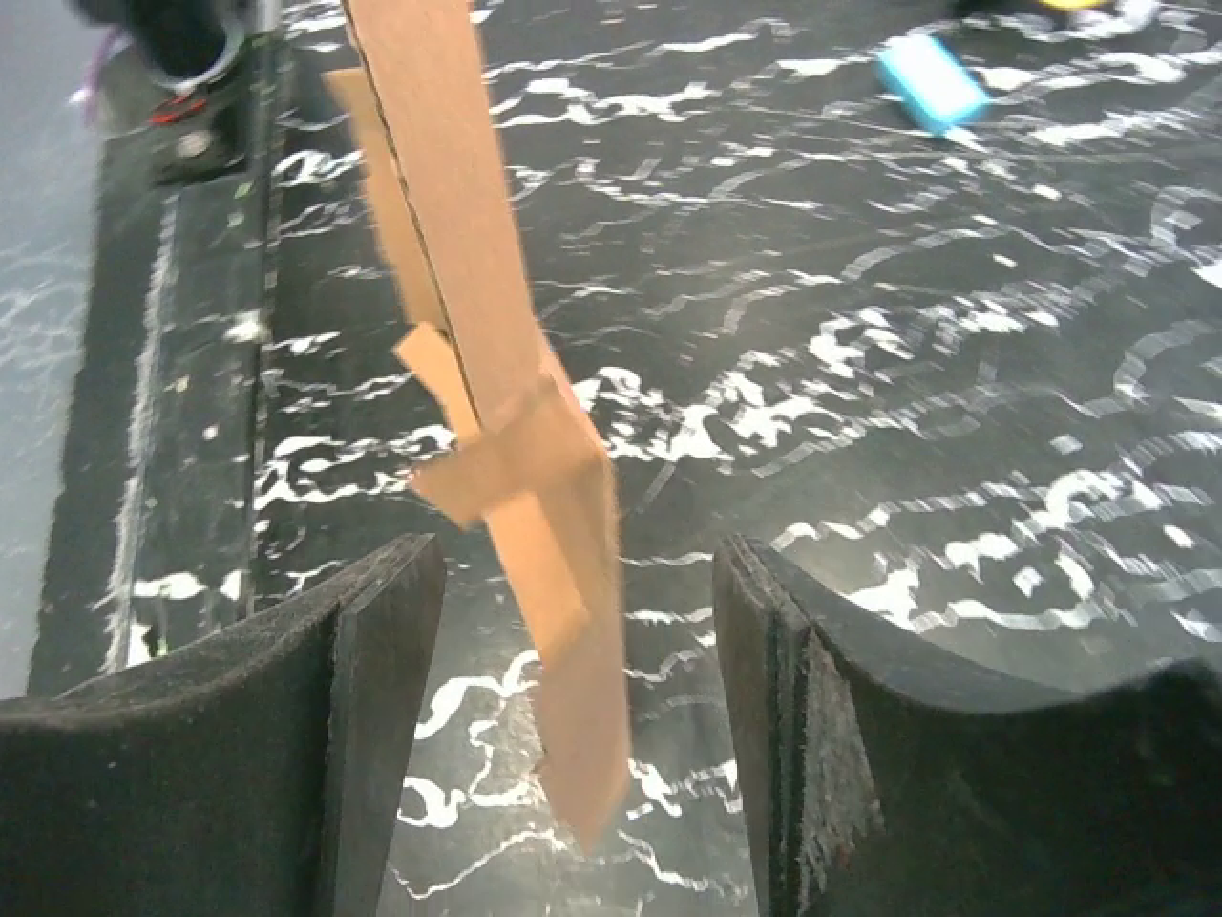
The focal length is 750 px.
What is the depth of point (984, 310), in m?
0.377
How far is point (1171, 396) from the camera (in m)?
0.348
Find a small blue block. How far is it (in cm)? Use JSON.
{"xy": [936, 86], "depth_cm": 41.1}
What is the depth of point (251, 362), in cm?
44.4
